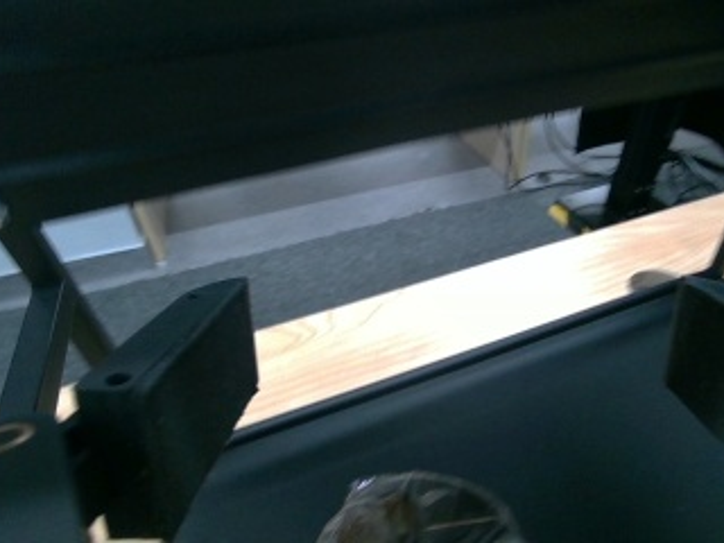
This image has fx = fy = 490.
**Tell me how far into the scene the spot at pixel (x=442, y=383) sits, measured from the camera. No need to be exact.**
30 centimetres, roughly.

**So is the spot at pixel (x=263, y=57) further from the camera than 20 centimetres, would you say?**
no

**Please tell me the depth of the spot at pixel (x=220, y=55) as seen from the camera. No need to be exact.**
It's 14 centimetres away.

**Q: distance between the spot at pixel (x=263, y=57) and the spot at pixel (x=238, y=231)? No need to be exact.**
It's about 162 centimetres.

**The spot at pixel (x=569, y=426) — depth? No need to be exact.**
27 centimetres from the camera.

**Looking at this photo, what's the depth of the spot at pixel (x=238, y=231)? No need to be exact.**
Roughly 171 centimetres from the viewpoint.

